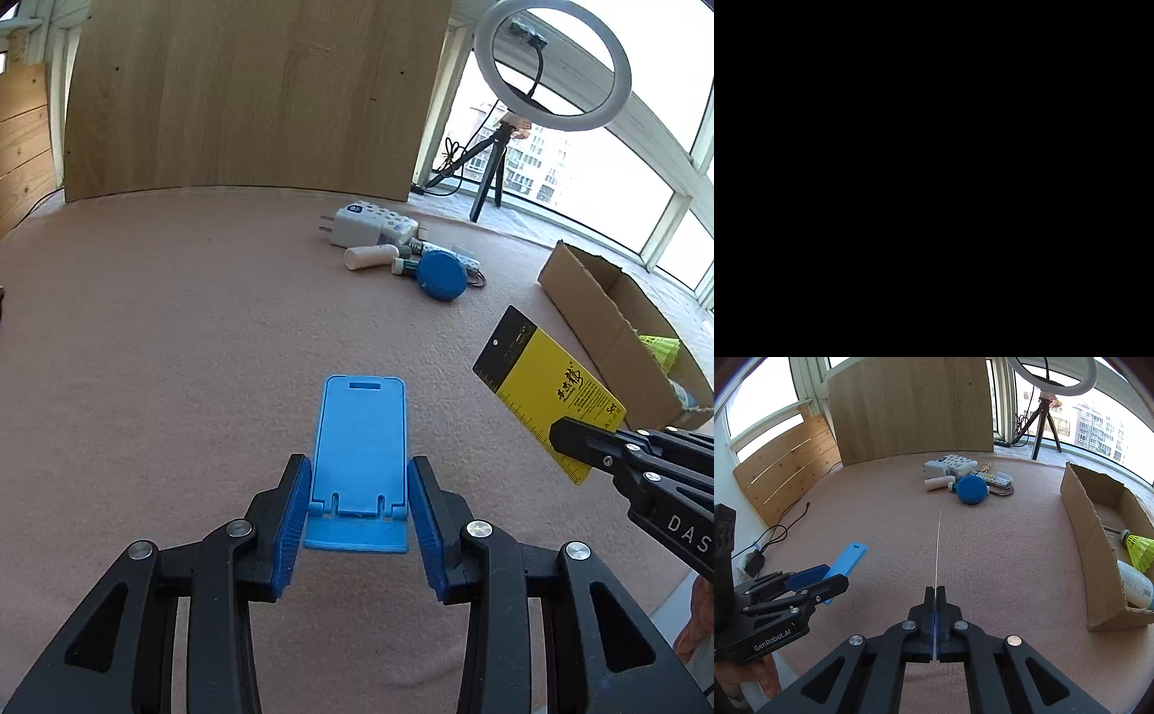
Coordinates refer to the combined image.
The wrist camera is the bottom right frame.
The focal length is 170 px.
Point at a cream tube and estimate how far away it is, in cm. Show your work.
Position in the image: (938, 483)
Edge pixels: (924, 485), (955, 480)
Span in pixels = sqrt((955 - 924)**2 + (485 - 480)**2) = 31 px
Physical span ~ 5.5 cm
Depth = focal length * physical span / span in pixels = 170 * 5.5 / 31 = 30.2 cm
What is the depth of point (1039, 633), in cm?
12.5
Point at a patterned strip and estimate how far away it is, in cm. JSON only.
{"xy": [995, 479], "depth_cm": 27.3}
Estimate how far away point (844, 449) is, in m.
0.496
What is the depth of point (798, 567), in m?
0.235
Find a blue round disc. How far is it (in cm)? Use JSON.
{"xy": [971, 490], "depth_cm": 24.6}
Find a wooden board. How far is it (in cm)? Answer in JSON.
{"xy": [912, 406], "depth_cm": 35.6}
